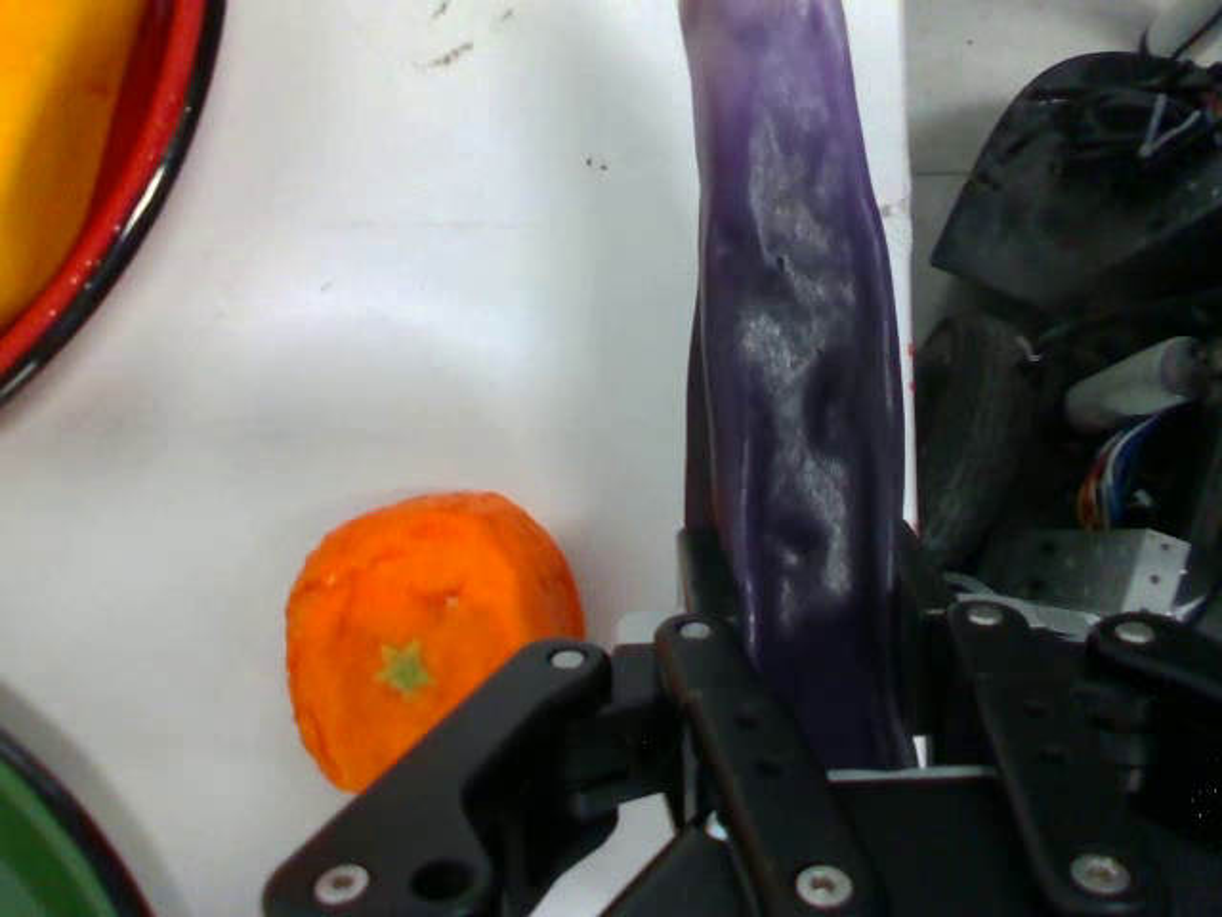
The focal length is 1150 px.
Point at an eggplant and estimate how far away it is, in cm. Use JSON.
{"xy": [793, 402], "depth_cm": 17.6}
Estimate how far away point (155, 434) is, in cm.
25.6
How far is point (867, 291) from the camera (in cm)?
17.9
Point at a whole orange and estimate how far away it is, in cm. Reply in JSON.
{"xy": [432, 631], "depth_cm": 20.3}
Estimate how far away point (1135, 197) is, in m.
0.641
